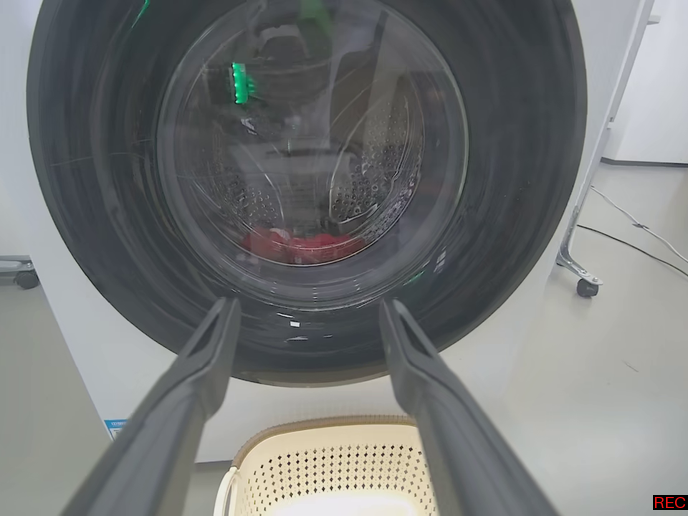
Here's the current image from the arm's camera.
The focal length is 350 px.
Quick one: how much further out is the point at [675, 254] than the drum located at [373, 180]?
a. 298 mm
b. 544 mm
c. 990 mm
c
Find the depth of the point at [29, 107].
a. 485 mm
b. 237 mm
b
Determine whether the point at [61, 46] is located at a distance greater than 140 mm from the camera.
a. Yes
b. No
a
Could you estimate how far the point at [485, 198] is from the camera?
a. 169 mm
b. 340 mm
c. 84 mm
b
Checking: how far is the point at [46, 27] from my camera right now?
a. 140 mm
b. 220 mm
b
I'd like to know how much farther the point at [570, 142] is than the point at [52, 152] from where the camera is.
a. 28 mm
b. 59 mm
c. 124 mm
b
